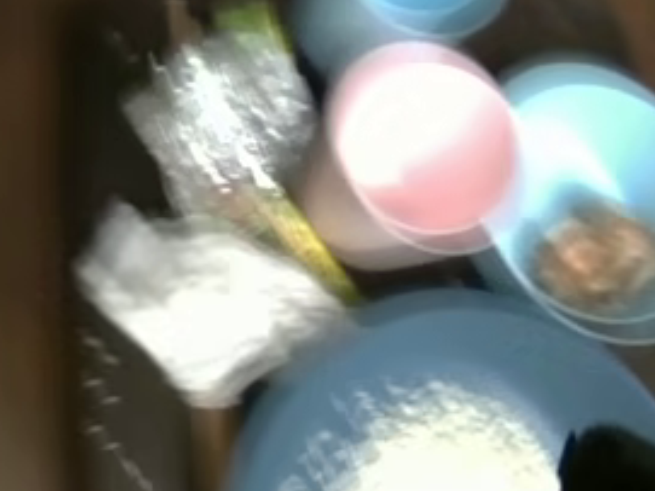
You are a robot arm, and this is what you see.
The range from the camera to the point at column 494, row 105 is 315 millimeters.
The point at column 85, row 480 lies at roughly 315 millimeters from the camera.
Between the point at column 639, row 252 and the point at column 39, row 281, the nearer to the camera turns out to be the point at column 39, row 281.
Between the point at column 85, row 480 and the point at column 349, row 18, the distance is 218 millimeters.
